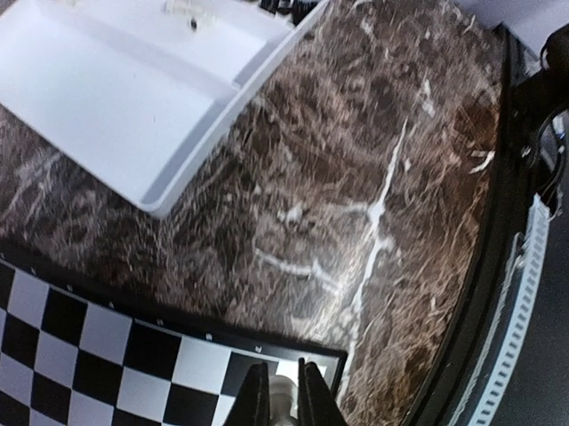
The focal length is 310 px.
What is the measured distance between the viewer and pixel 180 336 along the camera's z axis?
0.561 feet

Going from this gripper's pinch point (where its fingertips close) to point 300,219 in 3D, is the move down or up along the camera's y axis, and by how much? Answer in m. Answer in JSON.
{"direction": "up", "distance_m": 0.050}

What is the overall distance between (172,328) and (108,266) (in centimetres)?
6.3

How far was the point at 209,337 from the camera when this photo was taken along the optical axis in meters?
0.174

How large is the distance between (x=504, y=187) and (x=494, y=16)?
1.232 feet

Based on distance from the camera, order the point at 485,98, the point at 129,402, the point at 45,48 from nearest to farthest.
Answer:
the point at 129,402
the point at 45,48
the point at 485,98

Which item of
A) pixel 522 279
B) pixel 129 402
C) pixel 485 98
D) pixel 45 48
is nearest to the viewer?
pixel 129 402

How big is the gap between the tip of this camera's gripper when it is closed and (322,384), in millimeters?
21

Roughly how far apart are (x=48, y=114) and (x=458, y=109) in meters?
0.397

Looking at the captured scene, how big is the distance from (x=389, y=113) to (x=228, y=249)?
0.187m

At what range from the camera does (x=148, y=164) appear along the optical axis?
20.2cm

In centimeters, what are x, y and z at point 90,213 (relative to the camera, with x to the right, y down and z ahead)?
(-13.2, -0.1, 18.9)

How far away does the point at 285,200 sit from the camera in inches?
8.63

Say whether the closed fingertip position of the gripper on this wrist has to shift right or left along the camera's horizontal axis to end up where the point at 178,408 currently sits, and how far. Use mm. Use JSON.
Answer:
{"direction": "left", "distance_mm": 65}

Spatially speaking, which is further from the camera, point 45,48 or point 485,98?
point 485,98

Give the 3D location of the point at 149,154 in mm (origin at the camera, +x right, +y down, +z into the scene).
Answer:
(-91, -43, 204)

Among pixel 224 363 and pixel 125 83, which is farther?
pixel 125 83

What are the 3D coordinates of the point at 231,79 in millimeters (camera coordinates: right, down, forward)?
(-37, -109, 229)

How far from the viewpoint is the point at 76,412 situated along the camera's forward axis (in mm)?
143

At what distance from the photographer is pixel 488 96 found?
303 mm

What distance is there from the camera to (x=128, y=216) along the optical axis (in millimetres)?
194

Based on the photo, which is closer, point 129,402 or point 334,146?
point 129,402

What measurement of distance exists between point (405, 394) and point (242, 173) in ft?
0.727

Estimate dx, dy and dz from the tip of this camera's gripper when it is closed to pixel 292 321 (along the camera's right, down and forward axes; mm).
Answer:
(8, 20, 110)

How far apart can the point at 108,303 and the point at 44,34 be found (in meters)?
0.267

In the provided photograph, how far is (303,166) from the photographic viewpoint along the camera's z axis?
0.228 metres

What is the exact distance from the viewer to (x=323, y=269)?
21.4 cm
